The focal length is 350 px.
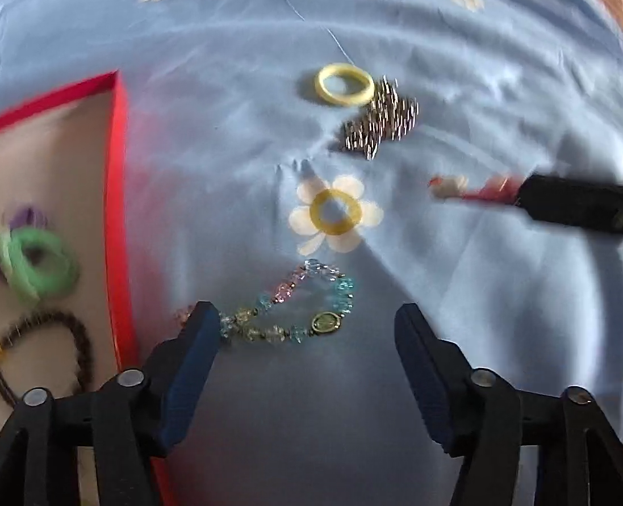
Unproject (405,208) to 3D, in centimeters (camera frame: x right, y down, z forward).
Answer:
(4.7, -2.2, 17.0)

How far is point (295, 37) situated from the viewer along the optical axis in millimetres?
222

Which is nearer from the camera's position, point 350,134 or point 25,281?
point 25,281

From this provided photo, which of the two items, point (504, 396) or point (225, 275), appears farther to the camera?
point (225, 275)

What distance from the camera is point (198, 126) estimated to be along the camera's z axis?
0.19 metres

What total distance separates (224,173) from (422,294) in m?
0.12

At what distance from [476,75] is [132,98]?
25.2cm

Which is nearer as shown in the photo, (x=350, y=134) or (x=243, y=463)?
(x=243, y=463)

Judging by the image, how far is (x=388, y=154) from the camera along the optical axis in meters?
0.19

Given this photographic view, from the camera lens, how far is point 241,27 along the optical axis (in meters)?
0.23

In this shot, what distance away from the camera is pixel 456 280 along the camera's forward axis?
149 millimetres

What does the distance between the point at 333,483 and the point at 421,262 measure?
0.10 metres

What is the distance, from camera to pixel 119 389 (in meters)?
0.07

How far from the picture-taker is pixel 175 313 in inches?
5.65

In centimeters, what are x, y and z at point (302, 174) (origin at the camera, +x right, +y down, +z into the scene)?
(-0.5, -4.1, 18.0)

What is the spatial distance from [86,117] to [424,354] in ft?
0.80

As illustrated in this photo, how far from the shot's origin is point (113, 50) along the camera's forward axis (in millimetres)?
214

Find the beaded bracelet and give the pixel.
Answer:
(289, 307)
